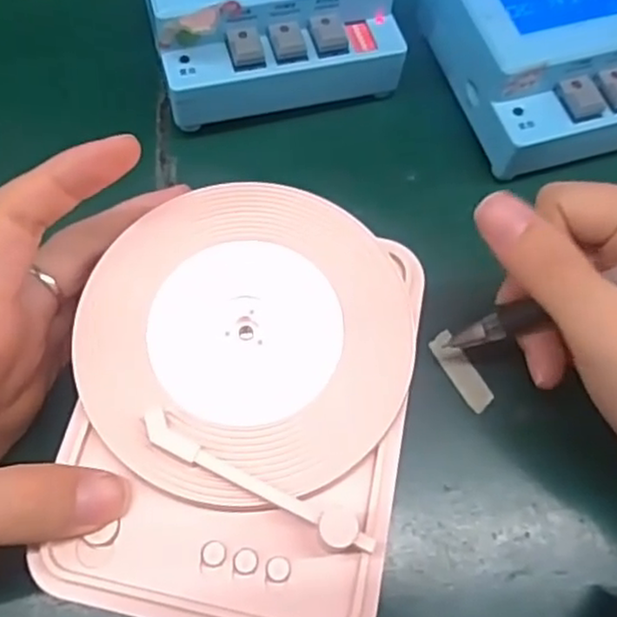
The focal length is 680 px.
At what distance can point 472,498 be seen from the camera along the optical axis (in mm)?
239

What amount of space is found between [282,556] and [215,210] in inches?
4.21

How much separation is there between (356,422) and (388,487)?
20 millimetres

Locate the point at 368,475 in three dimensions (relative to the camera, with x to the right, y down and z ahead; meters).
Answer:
(0.017, 0.047, 0.197)

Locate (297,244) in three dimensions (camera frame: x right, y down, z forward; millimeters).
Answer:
(-4, -21, 219)

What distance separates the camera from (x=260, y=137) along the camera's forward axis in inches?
11.79

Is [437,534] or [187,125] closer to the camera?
[437,534]

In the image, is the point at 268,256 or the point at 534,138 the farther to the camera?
the point at 534,138

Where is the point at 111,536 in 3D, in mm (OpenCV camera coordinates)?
(-54, 62, 191)

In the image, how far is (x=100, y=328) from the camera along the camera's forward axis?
0.205 m

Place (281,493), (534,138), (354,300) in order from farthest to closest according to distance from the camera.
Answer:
(534,138) > (354,300) > (281,493)

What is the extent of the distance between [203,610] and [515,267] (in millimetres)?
129

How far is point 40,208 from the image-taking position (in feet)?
0.626

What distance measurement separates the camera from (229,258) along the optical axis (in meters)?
0.217

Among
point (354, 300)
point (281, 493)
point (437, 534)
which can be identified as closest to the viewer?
point (281, 493)

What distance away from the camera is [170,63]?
0.267 meters

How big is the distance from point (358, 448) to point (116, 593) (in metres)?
0.075

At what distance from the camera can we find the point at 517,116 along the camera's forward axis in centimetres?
26.7

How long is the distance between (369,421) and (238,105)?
0.492ft

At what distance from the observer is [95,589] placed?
18.6 centimetres

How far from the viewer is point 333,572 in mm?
188

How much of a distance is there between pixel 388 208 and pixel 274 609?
0.532 ft

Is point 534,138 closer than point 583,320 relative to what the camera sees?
No
